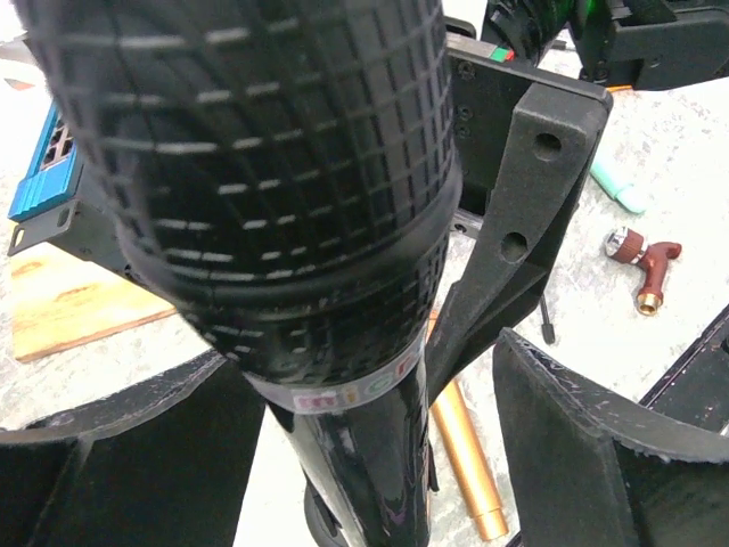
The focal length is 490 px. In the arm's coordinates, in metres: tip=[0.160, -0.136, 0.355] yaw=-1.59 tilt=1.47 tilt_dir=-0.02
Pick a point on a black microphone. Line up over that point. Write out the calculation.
Black microphone: pixel (257, 111)
Spot straight below the gripper: (378, 507)
Offset right in the picture ≈ -0.014 m
Offset up in the picture ≈ -0.025 m (measured in the arm's xy plane; from this camera angle, the point appears above the landing spot)
Picture right, in the arm's axes = (cos(yaw), sin(yaw)) = (cos(-1.59), sin(-1.59)) = (-0.019, -1.000)
Picture up, in the arm's axes = (-sin(yaw), cos(yaw)) = (1.000, -0.019)
Move = offset right × picture right + offset up × picture up = -0.014 × (-0.019, -1.000) + (-0.025) × (1.000, -0.019) = (-0.025, 0.014) m
Goal = tip + move = (0.160, -0.136) + (-0.025, 0.014) = (0.135, -0.122) m
Distance to move = √((-0.025)² + 0.014²) = 0.029 m
Lined up already (within 0.02 m)? 0.029 ≥ 0.02, so no
